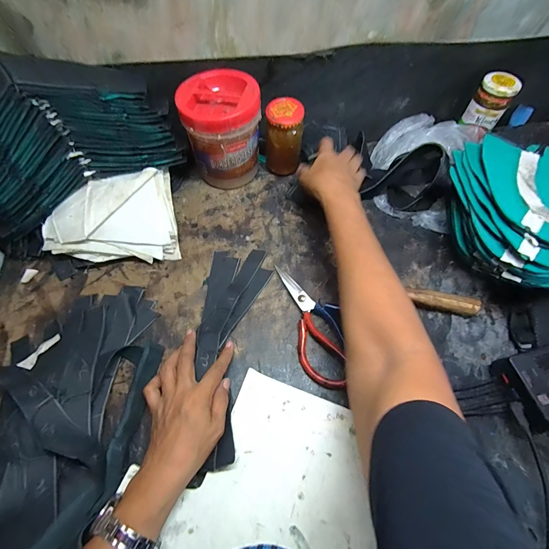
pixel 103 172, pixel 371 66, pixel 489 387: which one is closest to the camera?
pixel 489 387

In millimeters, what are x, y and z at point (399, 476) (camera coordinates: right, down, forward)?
(79, 128, 186)

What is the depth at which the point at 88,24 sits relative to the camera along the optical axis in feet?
1.298

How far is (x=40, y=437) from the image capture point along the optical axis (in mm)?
300

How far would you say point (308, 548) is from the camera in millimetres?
280

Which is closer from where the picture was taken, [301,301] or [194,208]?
[301,301]

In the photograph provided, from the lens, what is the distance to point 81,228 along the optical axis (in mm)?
409

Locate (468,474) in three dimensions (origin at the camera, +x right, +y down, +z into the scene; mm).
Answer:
(114, 117, 172)

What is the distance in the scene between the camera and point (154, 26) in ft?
1.342

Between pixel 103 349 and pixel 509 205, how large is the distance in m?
0.532

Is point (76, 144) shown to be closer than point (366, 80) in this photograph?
Yes

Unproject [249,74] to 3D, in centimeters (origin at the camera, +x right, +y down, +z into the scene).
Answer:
(-3.8, -30.5, 44.9)

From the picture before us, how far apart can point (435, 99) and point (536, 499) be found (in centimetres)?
62.0

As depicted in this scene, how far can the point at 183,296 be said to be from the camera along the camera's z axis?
0.429 metres

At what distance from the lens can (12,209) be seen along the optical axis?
0.400 meters

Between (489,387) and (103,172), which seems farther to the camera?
(103,172)

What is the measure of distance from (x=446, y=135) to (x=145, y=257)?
0.536 metres

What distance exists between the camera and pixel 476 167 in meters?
0.403

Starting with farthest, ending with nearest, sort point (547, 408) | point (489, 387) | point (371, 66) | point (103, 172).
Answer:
1. point (371, 66)
2. point (103, 172)
3. point (489, 387)
4. point (547, 408)

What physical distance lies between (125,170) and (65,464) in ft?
1.258

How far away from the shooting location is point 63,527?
28.7 centimetres

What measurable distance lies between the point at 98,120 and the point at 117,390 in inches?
14.08

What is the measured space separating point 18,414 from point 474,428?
51.5cm
